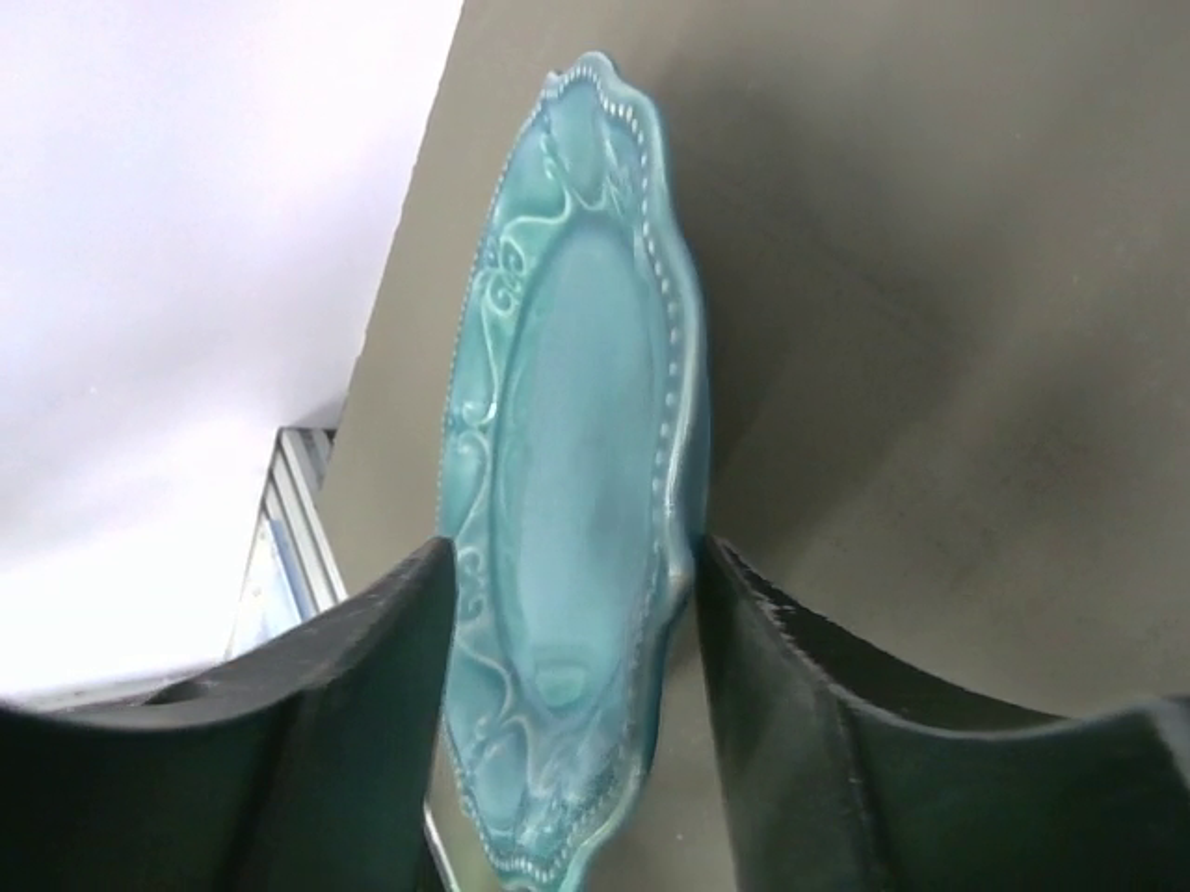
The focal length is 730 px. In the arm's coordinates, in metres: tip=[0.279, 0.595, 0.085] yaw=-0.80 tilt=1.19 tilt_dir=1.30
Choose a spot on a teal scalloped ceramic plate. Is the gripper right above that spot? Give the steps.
Teal scalloped ceramic plate: pixel (571, 487)
Where the gripper would land: (760, 540)
Error right in the picture: about -0.043 m
Error up in the picture: about 0.014 m
Picture right, in the arm's axes = (cos(yaw), sin(yaw)) = (cos(-0.80), sin(-0.80)) = (0.697, -0.717)
Picture up, in the arm's axes = (-sin(yaw), cos(yaw)) = (0.717, 0.697)
Move = error right * picture right + error up * picture up = -0.043 * (0.697, -0.717) + 0.014 * (0.717, 0.697) = (-0.020, 0.041) m
Target = tip + move = (0.279, 0.595) + (-0.020, 0.041) = (0.259, 0.636) m
Distance to move = sqrt((-0.020)^2 + 0.041^2) = 0.046 m
Lined up (within 0.02 m)? 0.046 >= 0.02, so no
